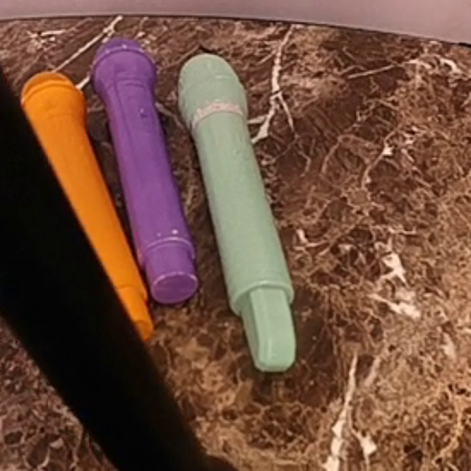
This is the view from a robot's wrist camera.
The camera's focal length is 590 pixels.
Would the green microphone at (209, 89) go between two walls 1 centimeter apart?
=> No.
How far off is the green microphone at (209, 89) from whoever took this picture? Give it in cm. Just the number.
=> 35.5
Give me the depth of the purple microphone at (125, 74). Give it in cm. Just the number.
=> 38.3
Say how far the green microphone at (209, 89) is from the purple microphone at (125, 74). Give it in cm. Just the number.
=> 6.9
